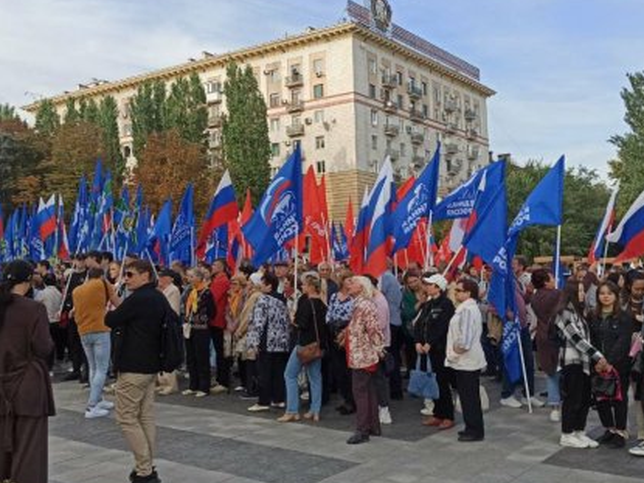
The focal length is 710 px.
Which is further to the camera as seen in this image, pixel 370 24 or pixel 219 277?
pixel 370 24

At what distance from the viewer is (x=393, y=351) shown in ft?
38.1

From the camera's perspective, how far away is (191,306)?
11567 millimetres

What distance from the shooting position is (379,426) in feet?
29.0

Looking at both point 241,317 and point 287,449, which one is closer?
point 287,449

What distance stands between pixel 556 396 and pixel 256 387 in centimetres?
444

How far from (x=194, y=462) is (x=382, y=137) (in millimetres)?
62058

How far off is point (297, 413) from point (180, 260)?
7.21 m

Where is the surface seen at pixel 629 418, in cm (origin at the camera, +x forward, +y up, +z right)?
(984, -241, 420)

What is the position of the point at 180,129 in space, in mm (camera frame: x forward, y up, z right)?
(54762, 8620, -10879)

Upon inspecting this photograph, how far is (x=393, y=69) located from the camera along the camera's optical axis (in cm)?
6990

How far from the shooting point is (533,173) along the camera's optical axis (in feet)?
207

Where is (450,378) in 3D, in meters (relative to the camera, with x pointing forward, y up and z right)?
(9.32, -1.76, 1.67)

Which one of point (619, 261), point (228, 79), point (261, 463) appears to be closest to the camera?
point (261, 463)

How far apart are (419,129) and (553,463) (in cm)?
6807

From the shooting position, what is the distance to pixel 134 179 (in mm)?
50260

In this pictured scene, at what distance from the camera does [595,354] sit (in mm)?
7957

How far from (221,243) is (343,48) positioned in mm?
50581

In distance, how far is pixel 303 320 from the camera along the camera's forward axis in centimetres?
954

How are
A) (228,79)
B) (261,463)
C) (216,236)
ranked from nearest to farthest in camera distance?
(261,463)
(216,236)
(228,79)

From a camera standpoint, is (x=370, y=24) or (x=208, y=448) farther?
(x=370, y=24)

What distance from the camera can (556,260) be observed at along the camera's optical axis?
11.4 meters

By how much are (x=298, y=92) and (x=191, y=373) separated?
5813cm
